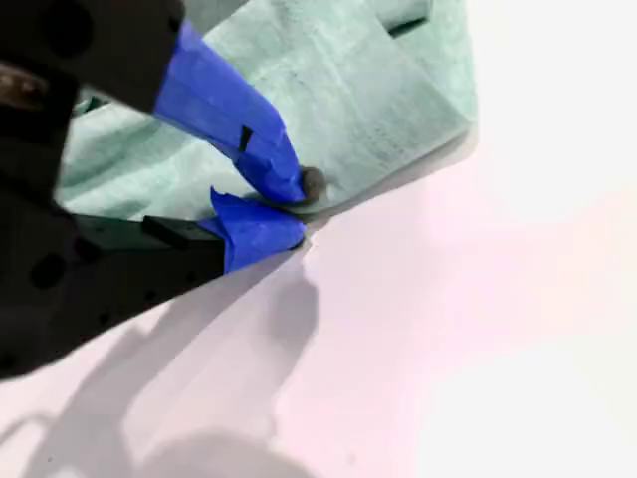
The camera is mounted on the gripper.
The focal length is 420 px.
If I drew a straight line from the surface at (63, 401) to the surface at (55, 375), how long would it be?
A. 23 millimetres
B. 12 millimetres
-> B
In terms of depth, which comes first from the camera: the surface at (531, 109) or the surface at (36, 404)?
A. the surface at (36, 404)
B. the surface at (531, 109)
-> B
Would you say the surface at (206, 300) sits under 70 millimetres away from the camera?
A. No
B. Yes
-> A
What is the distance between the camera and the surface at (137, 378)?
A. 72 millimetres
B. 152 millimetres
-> B
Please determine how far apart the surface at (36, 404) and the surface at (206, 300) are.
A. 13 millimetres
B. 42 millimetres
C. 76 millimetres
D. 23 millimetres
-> C
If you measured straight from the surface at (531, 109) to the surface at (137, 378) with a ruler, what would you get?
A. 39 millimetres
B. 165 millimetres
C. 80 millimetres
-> B
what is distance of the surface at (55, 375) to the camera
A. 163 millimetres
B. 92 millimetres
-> A
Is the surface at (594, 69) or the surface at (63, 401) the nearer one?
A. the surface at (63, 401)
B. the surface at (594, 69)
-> B
